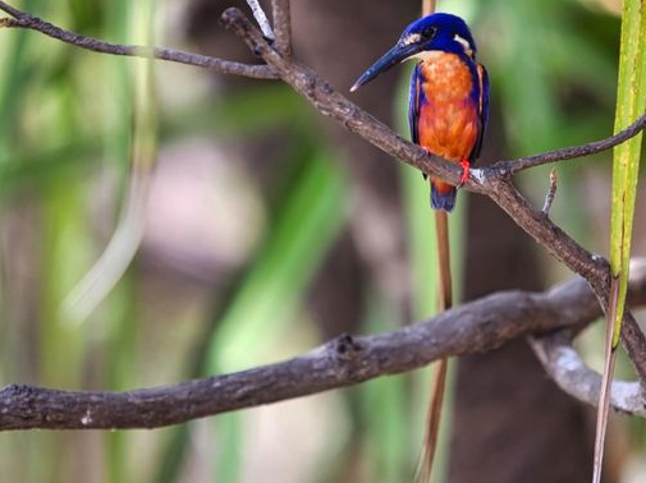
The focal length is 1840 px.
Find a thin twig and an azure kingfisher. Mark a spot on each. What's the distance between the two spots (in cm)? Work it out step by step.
Thin twig: at (90, 41), depth ~ 104.9 cm
Azure kingfisher: at (443, 95), depth ~ 123.7 cm
Offset across the image ~ 22.3 cm
Depth offset = 123.7 - 104.9 = 18.8 cm
Straight-line distance = sqrt(offset across the image**2 + depth offset**2) = sqrt(22.3**2 + 18.8**2) = 29.2 cm
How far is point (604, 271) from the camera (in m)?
1.12
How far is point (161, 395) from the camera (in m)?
1.23
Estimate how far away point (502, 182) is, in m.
1.08
